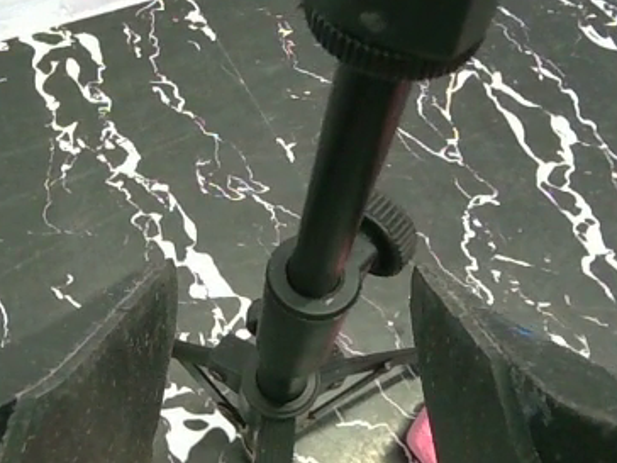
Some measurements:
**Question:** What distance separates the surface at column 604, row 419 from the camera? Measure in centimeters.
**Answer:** 6.3 cm

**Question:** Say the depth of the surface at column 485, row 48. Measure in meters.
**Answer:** 0.403 m

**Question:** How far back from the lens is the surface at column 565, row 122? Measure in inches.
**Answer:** 15.0 in

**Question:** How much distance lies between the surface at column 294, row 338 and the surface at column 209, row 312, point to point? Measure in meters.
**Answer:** 0.166 m

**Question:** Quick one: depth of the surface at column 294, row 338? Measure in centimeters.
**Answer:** 14.0 cm

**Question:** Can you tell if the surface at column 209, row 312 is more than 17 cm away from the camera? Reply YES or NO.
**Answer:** YES

